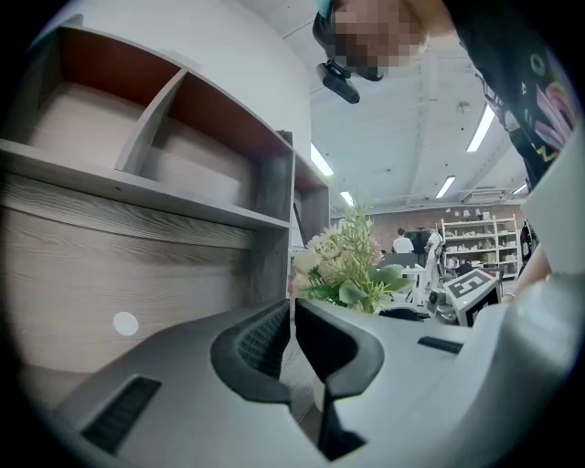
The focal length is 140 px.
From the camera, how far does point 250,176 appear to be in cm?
41.1

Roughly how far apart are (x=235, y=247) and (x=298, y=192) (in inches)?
15.89

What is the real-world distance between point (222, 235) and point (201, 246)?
0.059 m

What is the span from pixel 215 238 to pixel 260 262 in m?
0.143

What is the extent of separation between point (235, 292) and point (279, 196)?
297 mm

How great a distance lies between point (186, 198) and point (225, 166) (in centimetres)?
23.6

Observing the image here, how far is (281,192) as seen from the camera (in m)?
0.378

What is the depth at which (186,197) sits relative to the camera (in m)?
0.154

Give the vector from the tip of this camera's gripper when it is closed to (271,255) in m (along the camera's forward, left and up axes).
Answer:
(0.259, 0.070, -0.008)

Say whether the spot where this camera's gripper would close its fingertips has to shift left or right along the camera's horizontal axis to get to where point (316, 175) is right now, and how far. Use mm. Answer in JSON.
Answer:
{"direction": "right", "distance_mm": 79}

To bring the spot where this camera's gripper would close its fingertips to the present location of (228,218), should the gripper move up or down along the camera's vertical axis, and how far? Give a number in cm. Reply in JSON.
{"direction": "up", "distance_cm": 8.2}

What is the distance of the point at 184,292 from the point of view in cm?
24.6

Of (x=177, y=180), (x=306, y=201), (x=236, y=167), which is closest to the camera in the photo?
(x=177, y=180)

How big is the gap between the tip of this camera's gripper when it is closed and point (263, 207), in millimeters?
336

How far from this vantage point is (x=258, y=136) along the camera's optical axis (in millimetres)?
309

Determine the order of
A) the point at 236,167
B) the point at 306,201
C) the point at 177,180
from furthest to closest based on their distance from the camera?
1. the point at 306,201
2. the point at 236,167
3. the point at 177,180

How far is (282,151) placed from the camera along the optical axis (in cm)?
36.9

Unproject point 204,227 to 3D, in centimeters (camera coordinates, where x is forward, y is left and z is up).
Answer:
(28.5, 20.6, 1.3)

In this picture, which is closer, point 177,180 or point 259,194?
point 177,180

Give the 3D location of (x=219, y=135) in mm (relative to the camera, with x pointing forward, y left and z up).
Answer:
(291, 193, 254)

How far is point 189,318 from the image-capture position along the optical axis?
24.7cm

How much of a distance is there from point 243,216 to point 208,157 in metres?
0.217

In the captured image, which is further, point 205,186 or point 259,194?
point 259,194

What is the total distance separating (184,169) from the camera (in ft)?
0.822

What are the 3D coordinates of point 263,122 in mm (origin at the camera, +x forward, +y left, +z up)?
(268, 70, 260)

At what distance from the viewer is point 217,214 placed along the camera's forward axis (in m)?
0.229

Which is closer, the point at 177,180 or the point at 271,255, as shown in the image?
the point at 177,180
